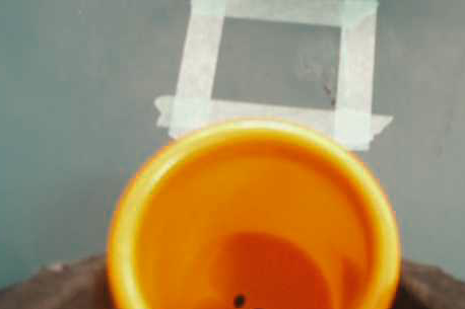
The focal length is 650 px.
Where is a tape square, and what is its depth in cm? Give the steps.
Position in the image: (276, 70)
Opposite edges: (218, 57), (337, 68)
Span in pixels = √((337 - 218)² + (68 - 57)²) = 120 px
Real span ≈ 3.8 cm
Distance from the camera = focal length · real span / span in pixels = 650 · 3.8 / 120 = 20.6 cm
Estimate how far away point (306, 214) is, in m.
0.145
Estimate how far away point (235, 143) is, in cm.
13.3
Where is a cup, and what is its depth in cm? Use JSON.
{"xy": [252, 258], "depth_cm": 15.9}
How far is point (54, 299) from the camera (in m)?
0.107
